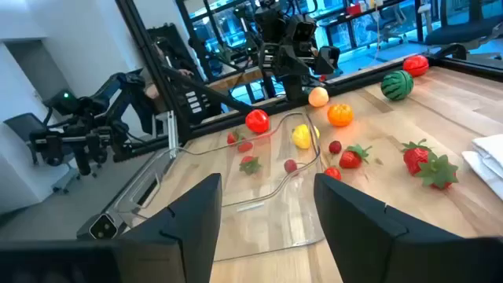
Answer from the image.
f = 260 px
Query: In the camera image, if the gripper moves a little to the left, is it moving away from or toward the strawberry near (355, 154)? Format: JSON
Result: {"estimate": "away from"}
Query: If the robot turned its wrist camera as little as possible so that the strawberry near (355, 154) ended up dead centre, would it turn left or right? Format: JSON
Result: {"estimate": "right"}
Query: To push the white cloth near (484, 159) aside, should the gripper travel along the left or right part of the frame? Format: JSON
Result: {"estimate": "right"}
